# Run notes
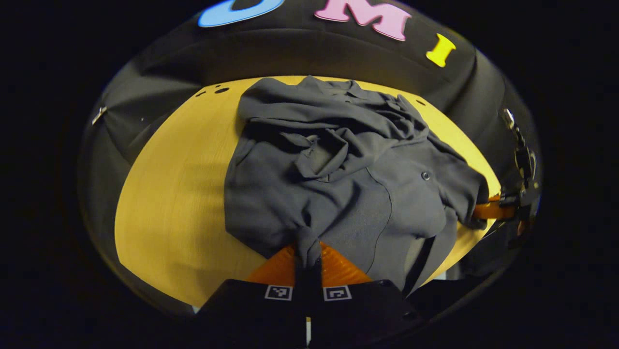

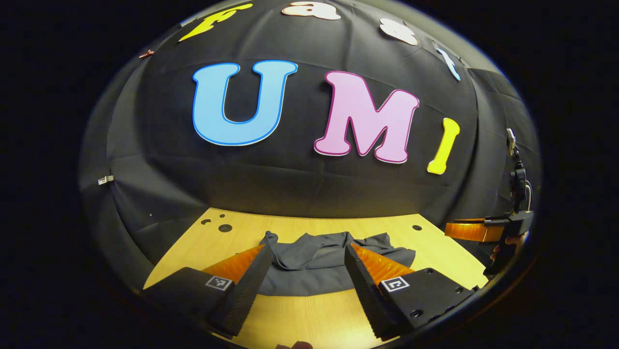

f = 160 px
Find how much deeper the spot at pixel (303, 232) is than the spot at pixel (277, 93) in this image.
157 mm
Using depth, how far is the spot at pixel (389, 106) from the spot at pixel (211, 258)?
775 mm
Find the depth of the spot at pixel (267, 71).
340 mm
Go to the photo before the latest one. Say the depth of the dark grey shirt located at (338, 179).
179 mm
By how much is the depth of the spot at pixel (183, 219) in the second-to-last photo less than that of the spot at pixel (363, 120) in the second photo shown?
293 mm
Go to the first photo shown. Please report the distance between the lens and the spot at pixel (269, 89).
228 mm
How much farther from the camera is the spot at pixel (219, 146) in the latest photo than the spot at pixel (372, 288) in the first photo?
365 mm
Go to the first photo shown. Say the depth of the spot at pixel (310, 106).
212 mm
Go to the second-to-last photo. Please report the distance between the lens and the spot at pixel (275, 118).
212 mm
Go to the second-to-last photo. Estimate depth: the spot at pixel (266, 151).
199 mm
